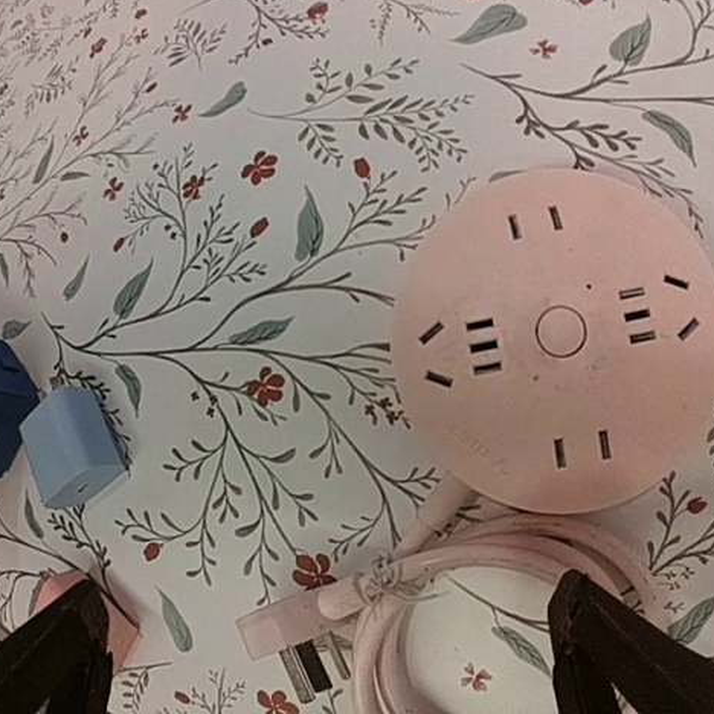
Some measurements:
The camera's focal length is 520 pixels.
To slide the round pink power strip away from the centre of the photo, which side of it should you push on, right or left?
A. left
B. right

A

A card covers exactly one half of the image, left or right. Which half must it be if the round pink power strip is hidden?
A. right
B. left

A

